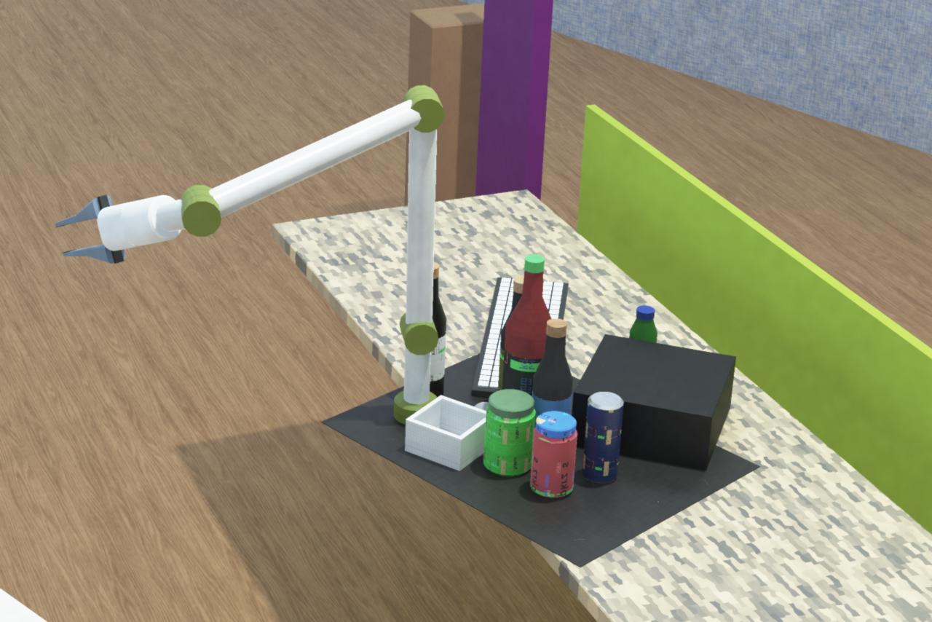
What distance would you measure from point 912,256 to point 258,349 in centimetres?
183.9

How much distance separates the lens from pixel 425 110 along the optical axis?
287.0cm

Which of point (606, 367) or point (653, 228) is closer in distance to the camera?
point (606, 367)

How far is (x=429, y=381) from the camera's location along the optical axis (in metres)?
3.153

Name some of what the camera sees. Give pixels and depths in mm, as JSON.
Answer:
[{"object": "can", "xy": [602, 438], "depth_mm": 2929}, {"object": "box", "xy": [660, 398], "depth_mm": 3020}]

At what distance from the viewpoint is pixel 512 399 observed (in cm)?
295.4

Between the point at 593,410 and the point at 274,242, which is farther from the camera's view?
the point at 274,242

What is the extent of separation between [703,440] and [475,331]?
22.26 inches

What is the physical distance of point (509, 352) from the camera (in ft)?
9.886

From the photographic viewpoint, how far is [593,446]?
115.77 inches

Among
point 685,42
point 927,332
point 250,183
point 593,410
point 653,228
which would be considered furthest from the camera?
point 685,42

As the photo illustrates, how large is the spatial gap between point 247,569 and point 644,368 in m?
1.109

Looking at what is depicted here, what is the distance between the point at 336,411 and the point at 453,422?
1.382 meters

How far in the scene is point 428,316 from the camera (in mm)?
3034

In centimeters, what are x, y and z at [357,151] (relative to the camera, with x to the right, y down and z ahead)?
(-15.5, -22.7, 281.8)

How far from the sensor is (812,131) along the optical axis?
616.4cm

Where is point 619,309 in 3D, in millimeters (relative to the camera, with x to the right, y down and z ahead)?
(275, -3, 3515)

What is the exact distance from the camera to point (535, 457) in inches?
114.45
